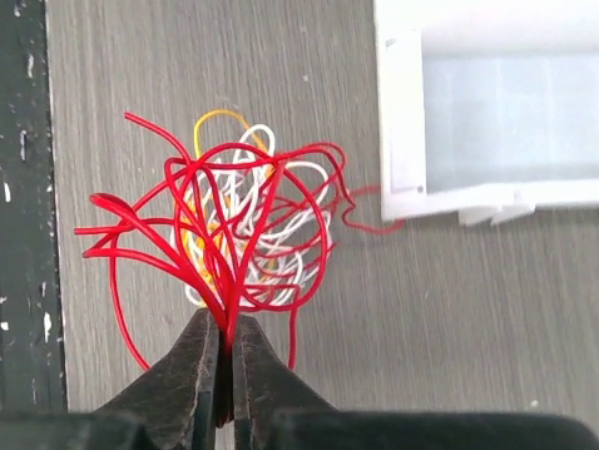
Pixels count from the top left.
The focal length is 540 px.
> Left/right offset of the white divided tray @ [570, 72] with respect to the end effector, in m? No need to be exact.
Right: 0.22 metres
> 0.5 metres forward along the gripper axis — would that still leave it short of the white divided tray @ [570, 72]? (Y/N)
N
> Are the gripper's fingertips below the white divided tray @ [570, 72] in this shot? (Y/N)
Y
